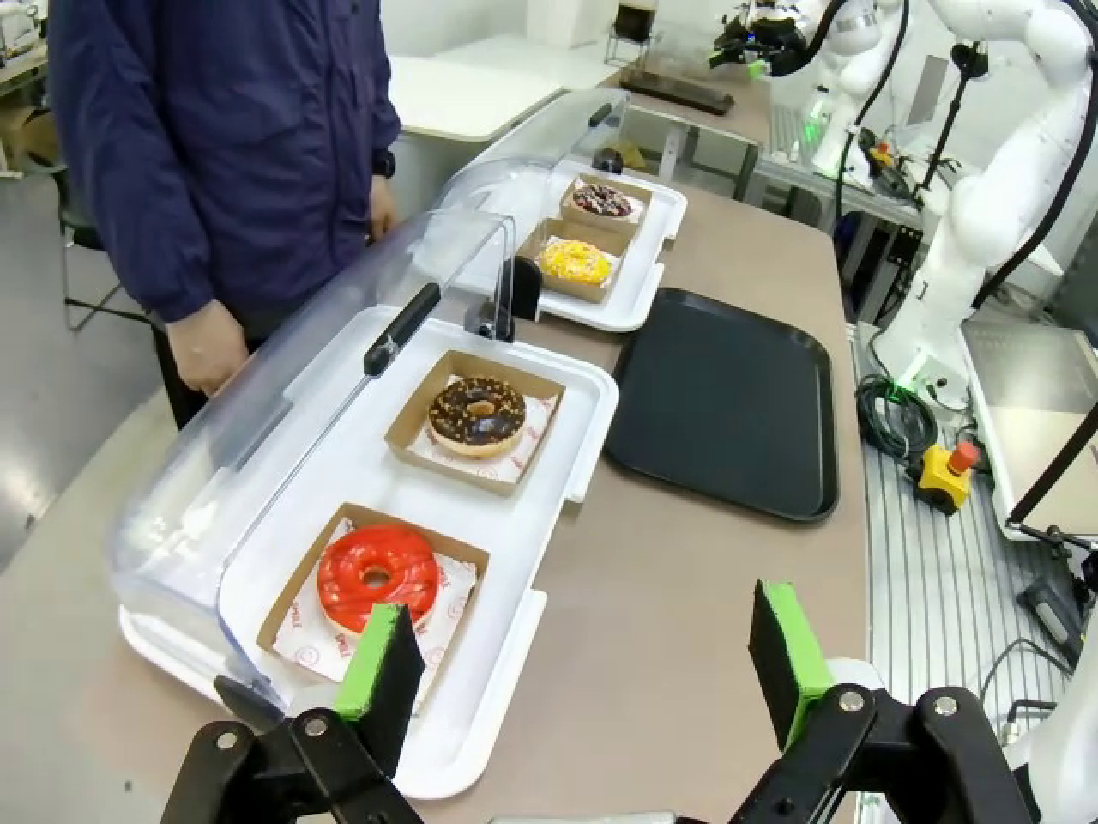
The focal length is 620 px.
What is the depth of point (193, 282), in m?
0.529
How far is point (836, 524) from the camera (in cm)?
59.5
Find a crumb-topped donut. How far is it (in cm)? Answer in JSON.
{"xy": [596, 198], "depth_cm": 90.9}
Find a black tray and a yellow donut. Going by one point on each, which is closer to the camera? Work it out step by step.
Black tray: at (726, 416), depth ~ 67.9 cm
Yellow donut: at (577, 261), depth ~ 78.1 cm
Compare the depths: 67.9 < 78.1
Closer to the camera: black tray
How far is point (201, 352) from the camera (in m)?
0.585
